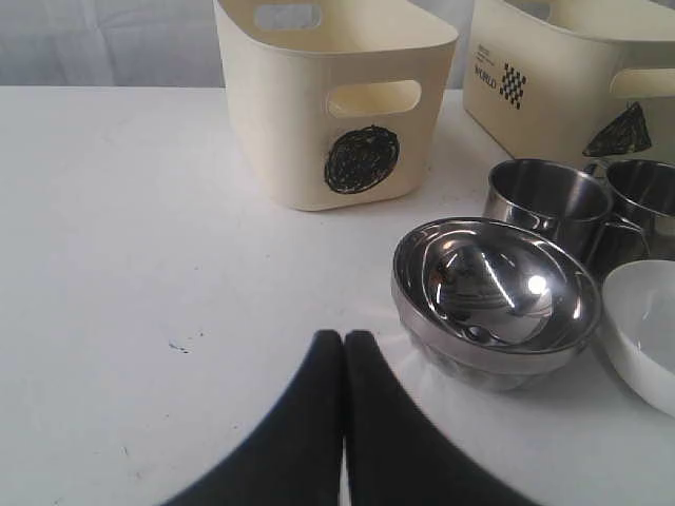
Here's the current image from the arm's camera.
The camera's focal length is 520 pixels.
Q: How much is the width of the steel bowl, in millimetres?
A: 113mm
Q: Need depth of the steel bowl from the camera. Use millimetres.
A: 311mm
